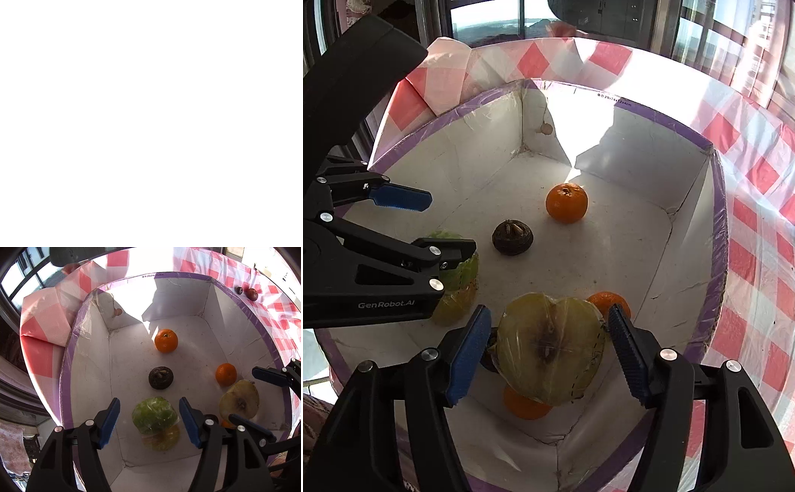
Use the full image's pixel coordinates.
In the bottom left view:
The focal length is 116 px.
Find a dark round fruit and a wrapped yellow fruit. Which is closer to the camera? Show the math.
Dark round fruit: at (160, 377), depth ≈ 18.2 cm
Wrapped yellow fruit: at (164, 439), depth ≈ 14.1 cm
Compare the depths: 14.1 < 18.2
Closer: wrapped yellow fruit
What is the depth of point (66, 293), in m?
0.110
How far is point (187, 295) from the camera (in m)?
0.202
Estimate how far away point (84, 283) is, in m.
0.160
